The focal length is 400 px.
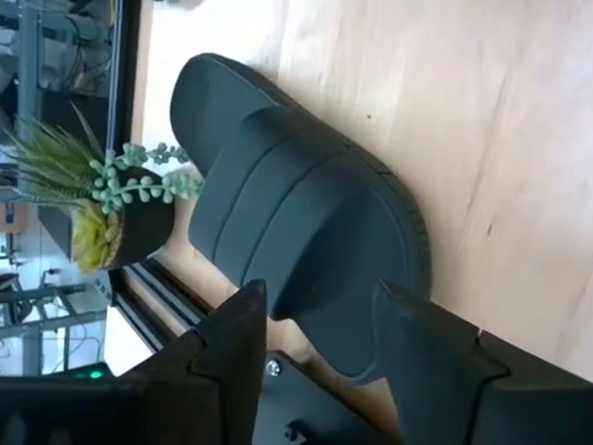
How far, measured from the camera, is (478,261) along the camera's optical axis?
7.04 inches

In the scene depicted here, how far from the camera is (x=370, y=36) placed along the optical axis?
0.705 ft

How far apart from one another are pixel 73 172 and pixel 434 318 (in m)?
0.34

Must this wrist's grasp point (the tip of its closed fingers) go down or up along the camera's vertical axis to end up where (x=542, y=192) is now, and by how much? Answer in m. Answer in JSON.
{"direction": "up", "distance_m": 0.032}

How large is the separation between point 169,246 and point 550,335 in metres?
0.32

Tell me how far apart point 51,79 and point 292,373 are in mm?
3432

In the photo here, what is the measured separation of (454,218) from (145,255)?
0.28 meters

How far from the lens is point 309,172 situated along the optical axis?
0.18 metres

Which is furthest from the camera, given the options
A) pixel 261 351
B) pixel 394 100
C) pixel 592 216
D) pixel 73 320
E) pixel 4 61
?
pixel 73 320

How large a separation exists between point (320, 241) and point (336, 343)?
5.8cm

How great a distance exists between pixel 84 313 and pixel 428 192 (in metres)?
3.40

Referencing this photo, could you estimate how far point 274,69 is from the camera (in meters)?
0.27

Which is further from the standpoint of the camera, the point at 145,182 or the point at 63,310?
the point at 63,310

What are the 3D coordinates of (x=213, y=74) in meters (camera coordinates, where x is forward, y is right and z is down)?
(0.273, -0.058, -0.102)

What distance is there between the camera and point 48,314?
10.162 ft

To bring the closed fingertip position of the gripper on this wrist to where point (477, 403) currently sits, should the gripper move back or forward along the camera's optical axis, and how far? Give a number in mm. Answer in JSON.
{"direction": "back", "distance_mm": 47}

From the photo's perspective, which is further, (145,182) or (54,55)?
(54,55)

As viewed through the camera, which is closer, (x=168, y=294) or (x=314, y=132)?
(x=314, y=132)

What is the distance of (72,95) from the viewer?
8.974 ft

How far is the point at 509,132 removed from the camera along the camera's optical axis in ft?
0.56

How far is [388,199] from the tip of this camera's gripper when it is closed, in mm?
94

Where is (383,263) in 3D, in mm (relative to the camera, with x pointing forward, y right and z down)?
(191, 41, 20)

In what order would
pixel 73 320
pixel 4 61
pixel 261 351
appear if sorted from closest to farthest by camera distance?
pixel 261 351 < pixel 4 61 < pixel 73 320

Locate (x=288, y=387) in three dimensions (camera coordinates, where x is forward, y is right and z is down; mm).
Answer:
(239, -5, 99)

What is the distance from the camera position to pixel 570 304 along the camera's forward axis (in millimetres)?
155

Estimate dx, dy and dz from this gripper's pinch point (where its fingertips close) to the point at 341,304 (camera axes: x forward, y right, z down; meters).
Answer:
(0.094, 0.019, 0.021)

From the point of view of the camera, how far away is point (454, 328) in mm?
76
